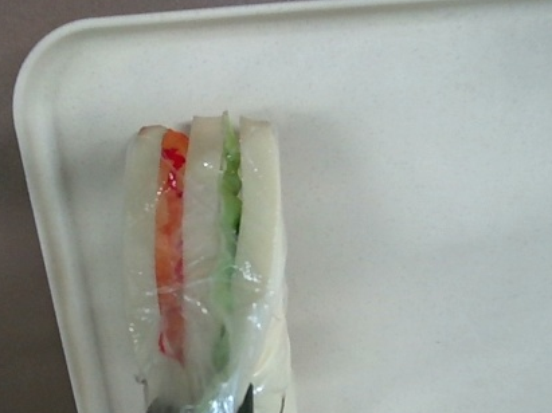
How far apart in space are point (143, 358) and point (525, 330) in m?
0.178

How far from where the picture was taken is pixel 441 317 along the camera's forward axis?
230mm

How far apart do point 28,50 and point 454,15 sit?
0.157 metres

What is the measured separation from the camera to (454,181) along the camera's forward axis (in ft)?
0.704

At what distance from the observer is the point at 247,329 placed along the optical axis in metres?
0.136

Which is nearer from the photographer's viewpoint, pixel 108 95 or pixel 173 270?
pixel 173 270

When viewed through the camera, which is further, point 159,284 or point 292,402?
point 292,402

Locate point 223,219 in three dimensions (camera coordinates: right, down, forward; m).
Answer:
(-0.015, 0.004, 0.151)

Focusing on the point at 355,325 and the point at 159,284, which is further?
the point at 355,325

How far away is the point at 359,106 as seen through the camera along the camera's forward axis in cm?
20.4

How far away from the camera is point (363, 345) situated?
230mm

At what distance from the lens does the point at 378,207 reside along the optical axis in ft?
0.704

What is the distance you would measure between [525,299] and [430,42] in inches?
4.66

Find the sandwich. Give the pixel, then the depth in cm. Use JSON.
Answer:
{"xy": [206, 262], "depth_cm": 14.3}

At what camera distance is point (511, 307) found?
0.231 meters

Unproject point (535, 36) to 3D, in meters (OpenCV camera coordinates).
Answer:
(0.096, -0.063, 0.202)

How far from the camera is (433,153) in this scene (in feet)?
0.692

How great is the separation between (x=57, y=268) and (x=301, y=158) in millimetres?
109
